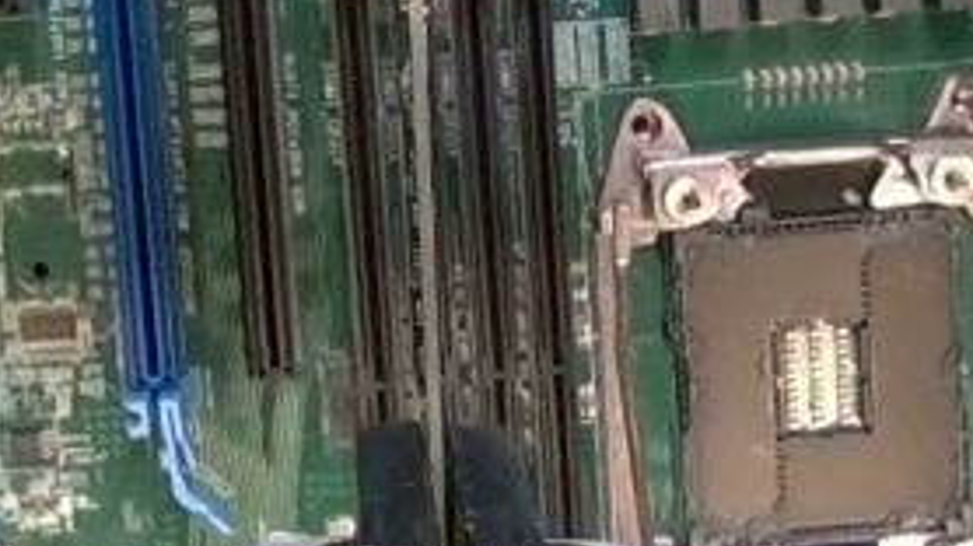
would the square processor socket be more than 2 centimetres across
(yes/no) Yes.
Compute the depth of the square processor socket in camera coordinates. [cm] 24.4 centimetres.
